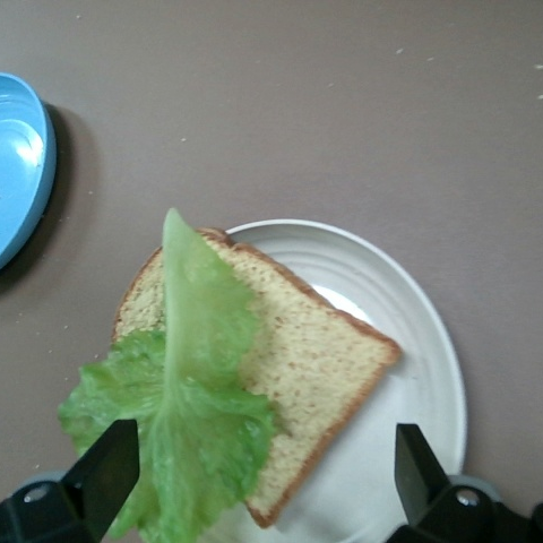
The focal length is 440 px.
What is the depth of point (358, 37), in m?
0.293
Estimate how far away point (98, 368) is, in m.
0.239
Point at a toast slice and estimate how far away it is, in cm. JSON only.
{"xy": [317, 361], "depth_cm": 22.3}
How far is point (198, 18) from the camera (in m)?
0.350
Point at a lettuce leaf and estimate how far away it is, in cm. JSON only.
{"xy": [204, 429], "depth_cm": 21.4}
